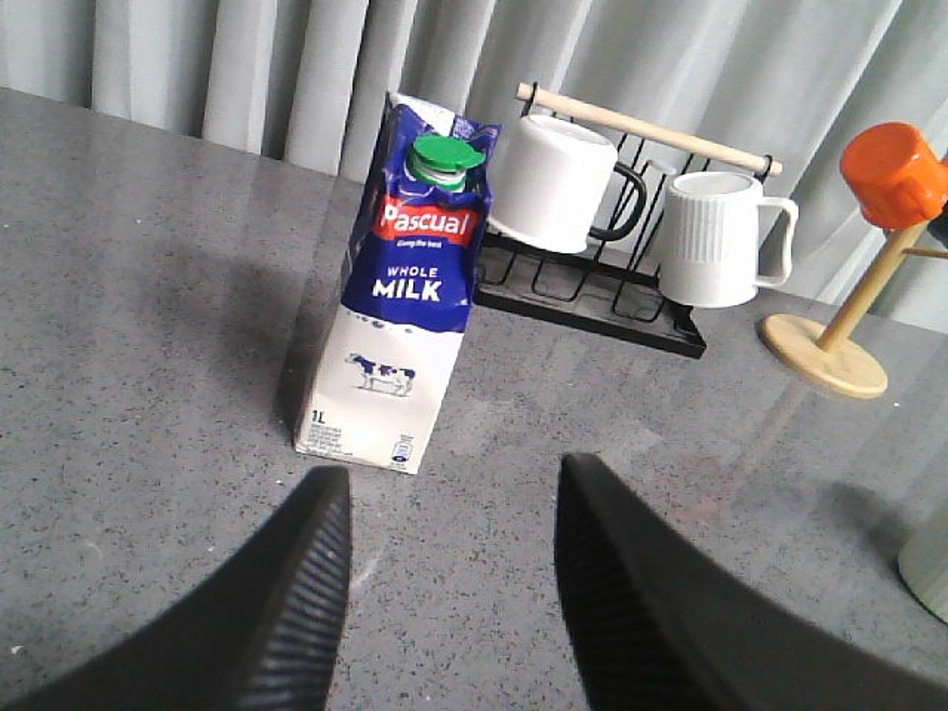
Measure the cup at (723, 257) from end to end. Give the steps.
Physical size: about 11.3 cm
Endpoints: (717, 307), (735, 174)
Apparent size = sqrt((735 - 717)^2 + (307 - 174)^2) = 134 px
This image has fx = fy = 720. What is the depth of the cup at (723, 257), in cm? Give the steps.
Distance = focal length * physical size / apparent size = 720 * 11.3 / 134 = 60.7 cm
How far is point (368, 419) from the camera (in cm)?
40.6
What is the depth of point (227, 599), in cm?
7.9
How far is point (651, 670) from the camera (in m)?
0.075
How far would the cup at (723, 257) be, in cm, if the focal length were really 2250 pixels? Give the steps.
Distance = focal length * physical size / apparent size = 2250 * 11.3 / 134 = 189.7 cm
